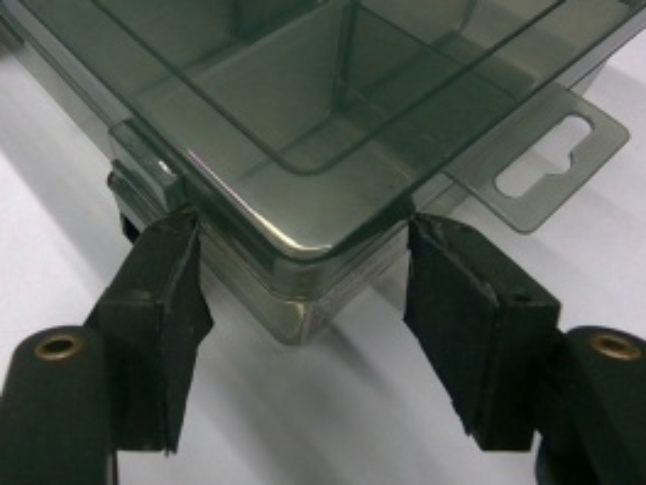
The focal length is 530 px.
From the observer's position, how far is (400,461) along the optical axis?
0.117m

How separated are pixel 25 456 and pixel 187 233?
43 mm

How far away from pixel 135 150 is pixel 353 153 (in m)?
0.040

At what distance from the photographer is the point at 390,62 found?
0.427 feet

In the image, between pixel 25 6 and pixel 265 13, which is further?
pixel 265 13

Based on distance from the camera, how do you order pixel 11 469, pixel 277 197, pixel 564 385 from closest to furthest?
pixel 11 469, pixel 564 385, pixel 277 197

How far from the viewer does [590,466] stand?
2.58 inches

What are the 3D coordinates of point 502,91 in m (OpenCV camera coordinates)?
(0.037, -0.032, 0.116)

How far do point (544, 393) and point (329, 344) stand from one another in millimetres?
63

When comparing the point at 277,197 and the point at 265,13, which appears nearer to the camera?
the point at 277,197

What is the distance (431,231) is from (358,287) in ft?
0.125

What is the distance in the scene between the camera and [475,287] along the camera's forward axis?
0.076 meters

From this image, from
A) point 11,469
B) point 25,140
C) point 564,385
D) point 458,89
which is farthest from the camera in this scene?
point 25,140

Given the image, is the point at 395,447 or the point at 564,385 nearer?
the point at 564,385

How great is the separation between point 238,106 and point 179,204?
0.026m

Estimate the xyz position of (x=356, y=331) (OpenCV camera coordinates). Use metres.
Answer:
(0.007, 0.021, 0.131)

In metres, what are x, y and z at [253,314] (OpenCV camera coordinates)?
(-0.017, 0.017, 0.129)

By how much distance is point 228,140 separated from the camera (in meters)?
0.092

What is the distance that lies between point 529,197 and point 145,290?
81 mm

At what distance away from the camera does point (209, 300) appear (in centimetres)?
13.0

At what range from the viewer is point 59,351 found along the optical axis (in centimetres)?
6.2

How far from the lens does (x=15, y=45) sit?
15.4 centimetres

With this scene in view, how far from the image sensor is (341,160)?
9.9 centimetres
